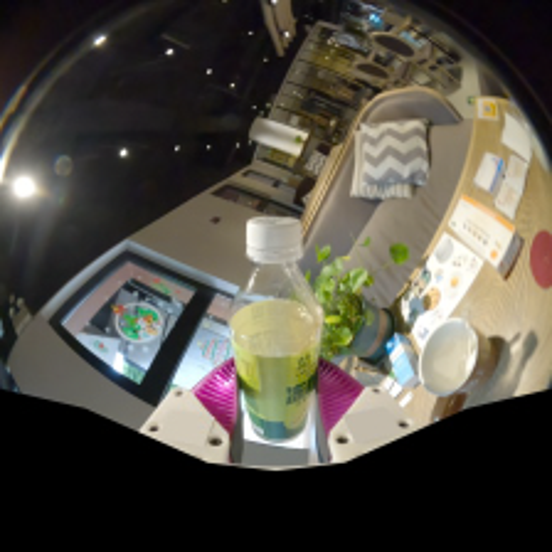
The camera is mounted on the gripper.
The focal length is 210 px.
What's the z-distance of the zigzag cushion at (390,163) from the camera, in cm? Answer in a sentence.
Measured from the camera, the zigzag cushion at (390,163) is 85.2 cm away.
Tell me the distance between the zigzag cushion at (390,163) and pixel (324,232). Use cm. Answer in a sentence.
The estimated distance from pixel (324,232) to the zigzag cushion at (390,163) is 63.3 cm.
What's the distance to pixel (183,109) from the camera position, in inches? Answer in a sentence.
The depth of pixel (183,109) is 77.8 in.
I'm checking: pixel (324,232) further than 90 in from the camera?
No
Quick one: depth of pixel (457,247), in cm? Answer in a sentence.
From where the picture was taken, pixel (457,247) is about 31.2 cm away.
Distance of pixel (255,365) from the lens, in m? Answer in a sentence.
The z-distance from the camera to pixel (255,365) is 0.101 m.
